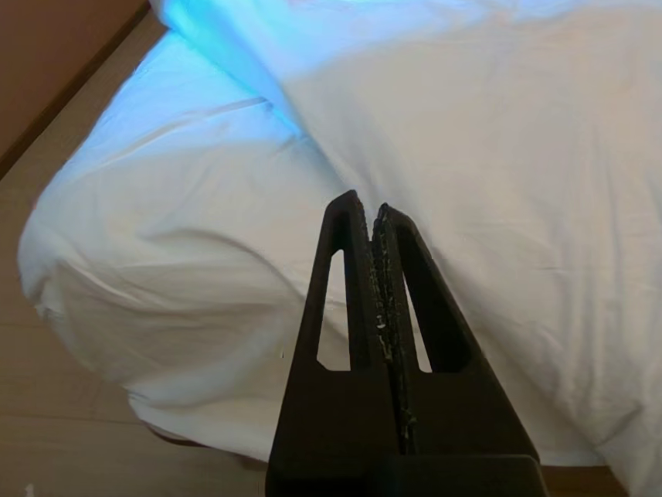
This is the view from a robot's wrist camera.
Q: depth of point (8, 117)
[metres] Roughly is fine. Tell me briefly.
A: Looks like 1.41m.
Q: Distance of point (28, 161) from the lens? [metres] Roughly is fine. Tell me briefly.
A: Somewhere near 1.45m.
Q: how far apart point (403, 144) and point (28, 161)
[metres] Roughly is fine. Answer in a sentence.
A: It comes to 1.39m.
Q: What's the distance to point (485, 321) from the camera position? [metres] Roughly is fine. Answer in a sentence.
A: The camera is 0.41m from point (485, 321).
